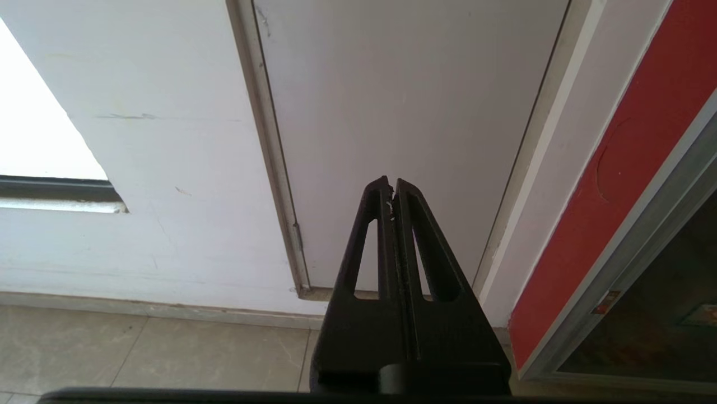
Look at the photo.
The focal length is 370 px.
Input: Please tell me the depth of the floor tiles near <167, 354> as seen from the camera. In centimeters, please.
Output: Somewhere near 119.6 centimeters.
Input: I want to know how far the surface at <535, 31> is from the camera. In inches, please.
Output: That's 23.6 inches.
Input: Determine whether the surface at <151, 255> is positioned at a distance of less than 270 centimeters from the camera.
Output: Yes.
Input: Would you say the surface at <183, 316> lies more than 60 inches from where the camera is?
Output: No.
